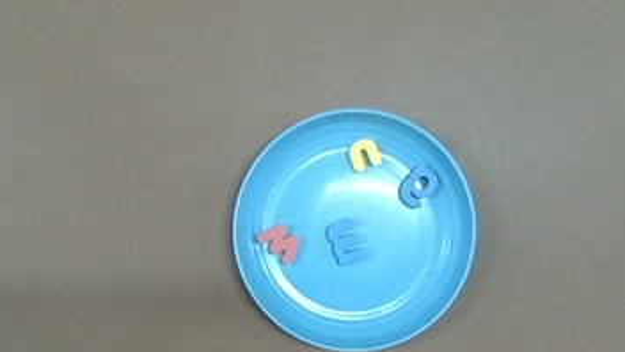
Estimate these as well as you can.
What's the blue plate seen at (354, 214)'s width? Tell me briefly.
=> About 19.8 cm across.
